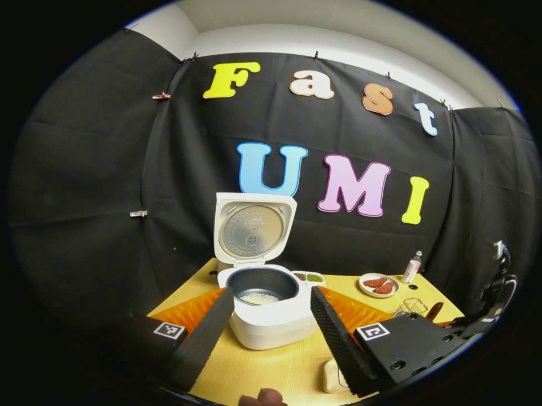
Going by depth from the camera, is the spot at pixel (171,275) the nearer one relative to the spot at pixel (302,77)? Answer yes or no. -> No
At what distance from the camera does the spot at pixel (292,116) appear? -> 767 millimetres
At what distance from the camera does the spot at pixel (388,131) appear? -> 733 millimetres
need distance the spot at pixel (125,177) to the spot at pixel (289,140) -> 826 millimetres
